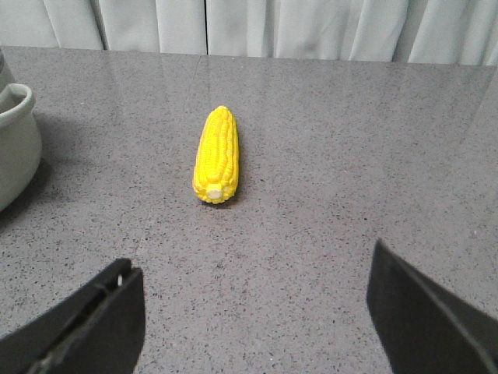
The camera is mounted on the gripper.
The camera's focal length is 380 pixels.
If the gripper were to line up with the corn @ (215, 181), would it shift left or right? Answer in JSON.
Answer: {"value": "left"}
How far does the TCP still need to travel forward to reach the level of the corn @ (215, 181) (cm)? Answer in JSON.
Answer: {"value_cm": 27.8}
